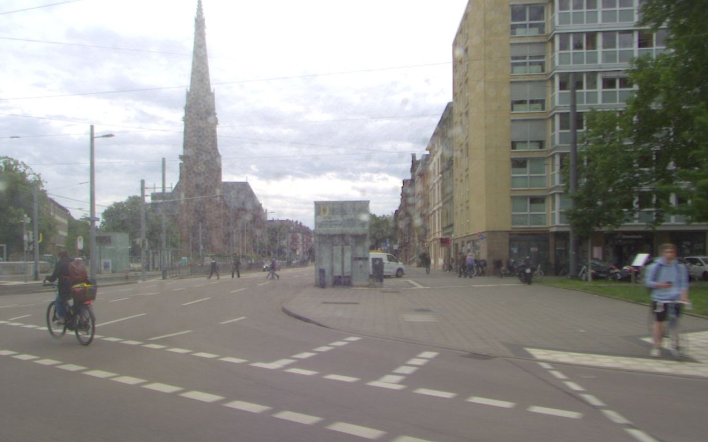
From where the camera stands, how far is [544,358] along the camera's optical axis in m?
8.93

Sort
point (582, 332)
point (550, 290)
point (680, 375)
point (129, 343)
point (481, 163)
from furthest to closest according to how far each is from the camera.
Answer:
1. point (481, 163)
2. point (550, 290)
3. point (582, 332)
4. point (129, 343)
5. point (680, 375)

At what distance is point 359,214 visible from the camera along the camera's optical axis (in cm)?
2726

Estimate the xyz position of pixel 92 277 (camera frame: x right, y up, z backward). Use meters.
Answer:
(-4.78, -0.99, -9.32)

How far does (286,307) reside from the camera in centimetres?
1625

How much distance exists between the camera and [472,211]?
4527cm

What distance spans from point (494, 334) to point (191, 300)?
11927 mm

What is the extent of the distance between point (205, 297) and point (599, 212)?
18.4 metres

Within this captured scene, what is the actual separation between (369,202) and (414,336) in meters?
16.4

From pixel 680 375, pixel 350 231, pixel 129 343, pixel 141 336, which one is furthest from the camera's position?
pixel 350 231

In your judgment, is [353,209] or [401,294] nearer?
[401,294]

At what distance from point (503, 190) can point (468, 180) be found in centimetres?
863

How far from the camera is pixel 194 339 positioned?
10.0m

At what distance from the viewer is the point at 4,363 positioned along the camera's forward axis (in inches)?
289

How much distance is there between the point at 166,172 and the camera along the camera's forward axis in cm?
4062

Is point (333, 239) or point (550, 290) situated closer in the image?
point (550, 290)

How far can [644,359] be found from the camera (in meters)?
8.77

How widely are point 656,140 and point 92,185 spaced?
109 ft

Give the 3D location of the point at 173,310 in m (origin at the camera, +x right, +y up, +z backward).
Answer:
(-5.49, -2.60, -15.55)

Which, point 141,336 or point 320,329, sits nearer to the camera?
point 141,336

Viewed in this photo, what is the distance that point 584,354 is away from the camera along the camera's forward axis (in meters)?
9.17

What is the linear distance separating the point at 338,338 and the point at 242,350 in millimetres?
2362

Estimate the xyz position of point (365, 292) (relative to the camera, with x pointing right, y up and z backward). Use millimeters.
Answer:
(500, -3051, -23142)
